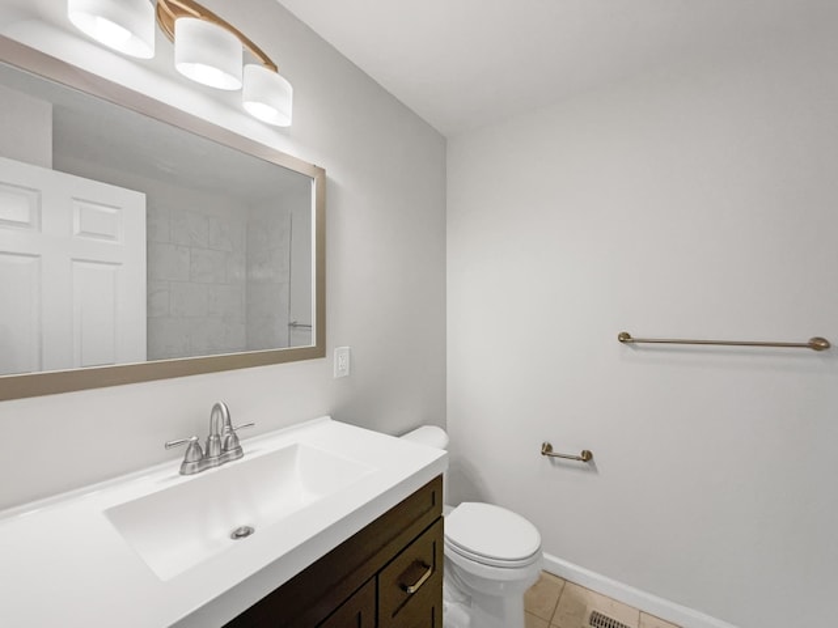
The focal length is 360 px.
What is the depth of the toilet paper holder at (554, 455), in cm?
172.8
